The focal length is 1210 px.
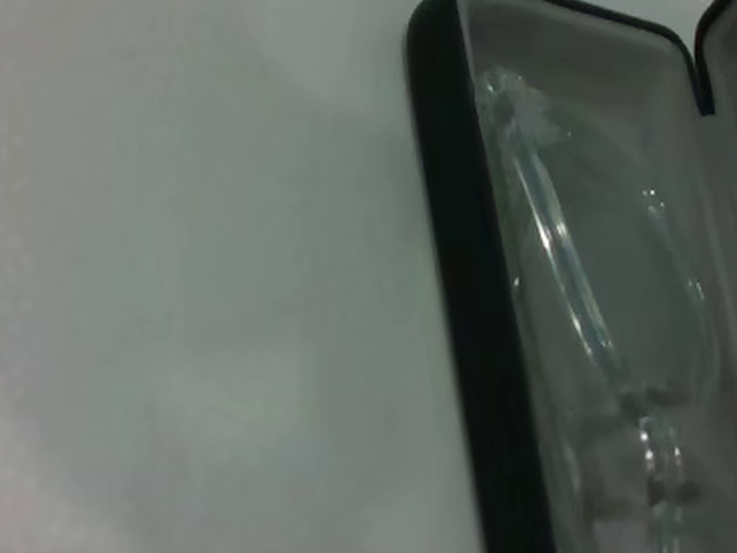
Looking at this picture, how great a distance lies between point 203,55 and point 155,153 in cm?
2.0

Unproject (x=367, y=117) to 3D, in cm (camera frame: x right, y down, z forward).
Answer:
(0.0, -2.7, 20.8)

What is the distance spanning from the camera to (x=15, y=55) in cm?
17.0

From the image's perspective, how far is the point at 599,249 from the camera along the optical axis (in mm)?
221

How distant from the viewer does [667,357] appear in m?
0.22

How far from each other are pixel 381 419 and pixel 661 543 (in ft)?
0.18

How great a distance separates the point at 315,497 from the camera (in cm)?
17.7

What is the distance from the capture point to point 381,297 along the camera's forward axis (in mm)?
197

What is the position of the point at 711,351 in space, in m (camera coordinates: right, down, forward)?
(0.066, 0.014, 0.229)

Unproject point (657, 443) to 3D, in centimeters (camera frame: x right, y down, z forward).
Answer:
(5.1, 3.0, 21.3)

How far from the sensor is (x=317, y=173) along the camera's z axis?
0.645ft

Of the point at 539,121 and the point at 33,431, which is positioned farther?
the point at 539,121

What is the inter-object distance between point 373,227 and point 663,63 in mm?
82

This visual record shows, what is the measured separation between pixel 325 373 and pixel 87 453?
41mm

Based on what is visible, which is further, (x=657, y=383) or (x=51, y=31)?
(x=657, y=383)

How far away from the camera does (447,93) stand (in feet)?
0.69

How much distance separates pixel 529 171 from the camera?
8.58 inches

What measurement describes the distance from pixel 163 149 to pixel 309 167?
0.085ft

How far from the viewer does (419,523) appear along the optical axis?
18.7cm
